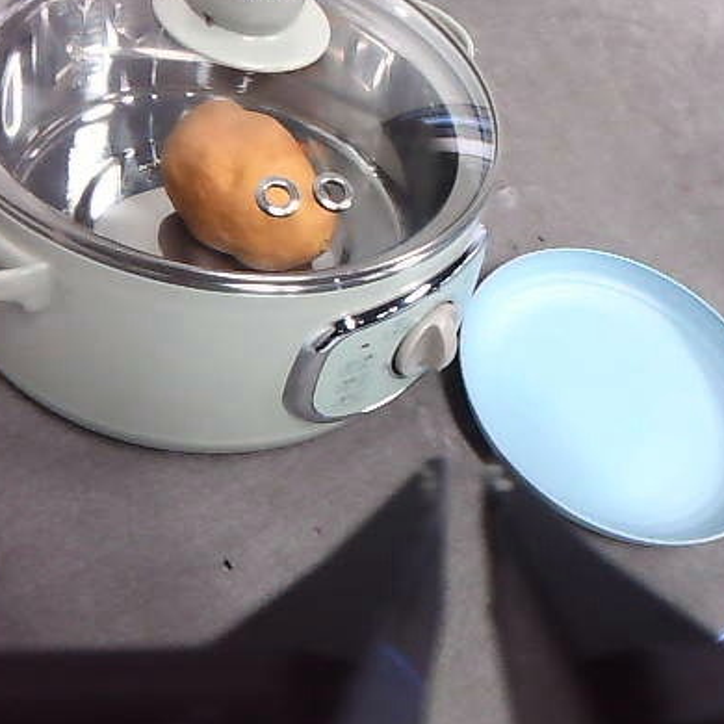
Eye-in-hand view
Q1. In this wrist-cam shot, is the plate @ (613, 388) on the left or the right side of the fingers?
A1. right

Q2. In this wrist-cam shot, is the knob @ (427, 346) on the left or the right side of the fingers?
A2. left

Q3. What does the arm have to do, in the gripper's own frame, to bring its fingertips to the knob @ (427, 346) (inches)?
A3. left: 1, down: 3 and forward: 9

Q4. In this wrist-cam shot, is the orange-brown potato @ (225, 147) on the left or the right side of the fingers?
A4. left

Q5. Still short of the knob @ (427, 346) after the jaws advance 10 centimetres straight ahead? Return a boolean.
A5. True

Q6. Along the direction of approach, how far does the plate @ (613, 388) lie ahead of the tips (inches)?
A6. 13

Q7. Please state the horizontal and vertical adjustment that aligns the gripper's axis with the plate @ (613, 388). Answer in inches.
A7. right: 3 and down: 6

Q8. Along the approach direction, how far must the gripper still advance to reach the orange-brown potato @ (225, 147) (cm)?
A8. 27

